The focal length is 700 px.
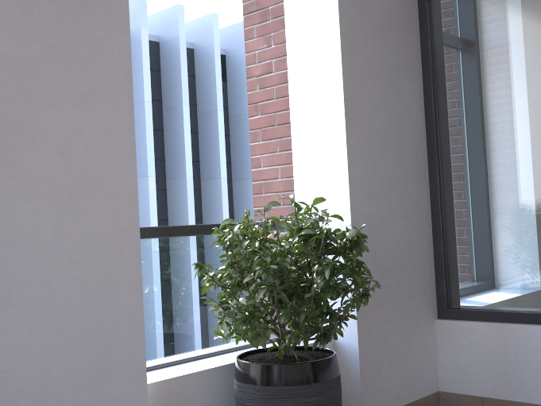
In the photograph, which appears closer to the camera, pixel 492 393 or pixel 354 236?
pixel 354 236

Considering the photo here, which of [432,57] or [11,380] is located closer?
[11,380]

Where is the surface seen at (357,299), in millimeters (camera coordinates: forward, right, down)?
(2712, 334, 371)

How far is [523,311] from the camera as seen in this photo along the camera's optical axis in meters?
3.75

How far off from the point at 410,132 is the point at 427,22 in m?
0.66

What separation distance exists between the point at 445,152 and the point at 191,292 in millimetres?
1755

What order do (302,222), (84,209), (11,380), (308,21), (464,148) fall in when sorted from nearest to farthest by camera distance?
1. (11,380)
2. (84,209)
3. (302,222)
4. (308,21)
5. (464,148)

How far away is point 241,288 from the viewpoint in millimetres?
2793

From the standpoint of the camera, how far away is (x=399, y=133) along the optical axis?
388 cm

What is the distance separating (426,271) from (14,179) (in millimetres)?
2516

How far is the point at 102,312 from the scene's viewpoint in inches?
93.7

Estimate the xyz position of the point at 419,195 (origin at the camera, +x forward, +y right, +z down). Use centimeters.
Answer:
(399, 83, -4)

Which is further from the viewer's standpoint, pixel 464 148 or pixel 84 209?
pixel 464 148

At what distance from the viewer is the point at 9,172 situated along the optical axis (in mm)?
2156

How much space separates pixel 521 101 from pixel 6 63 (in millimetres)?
2659

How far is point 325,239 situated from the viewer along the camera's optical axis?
278 centimetres

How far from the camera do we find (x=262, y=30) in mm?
3866

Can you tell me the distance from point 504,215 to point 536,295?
447 millimetres

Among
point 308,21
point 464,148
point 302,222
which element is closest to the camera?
point 302,222

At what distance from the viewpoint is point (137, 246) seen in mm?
2508

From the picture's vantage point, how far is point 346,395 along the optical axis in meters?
3.52

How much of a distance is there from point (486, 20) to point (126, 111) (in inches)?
89.1

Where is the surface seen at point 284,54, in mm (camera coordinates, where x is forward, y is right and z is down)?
(3761, 75, -792)
